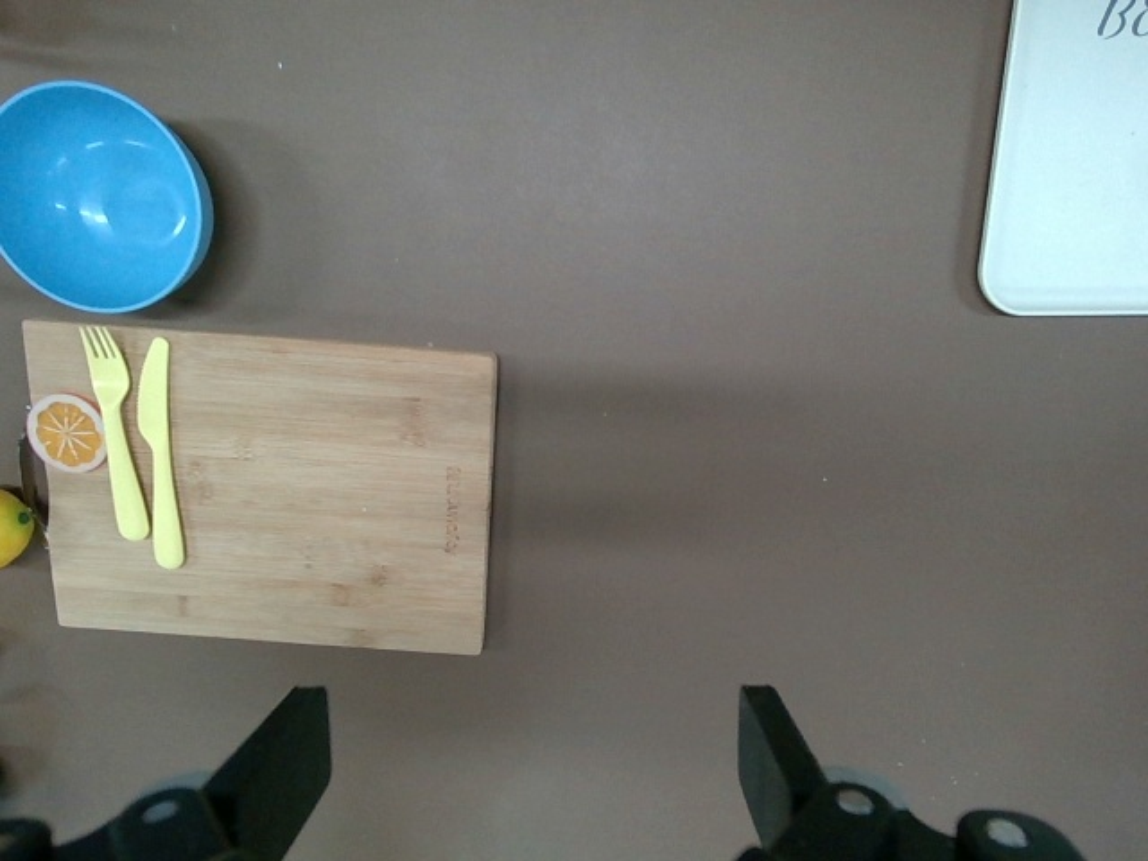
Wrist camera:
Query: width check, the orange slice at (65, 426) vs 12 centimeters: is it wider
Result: no
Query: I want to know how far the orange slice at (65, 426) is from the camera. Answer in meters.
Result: 0.490 meters
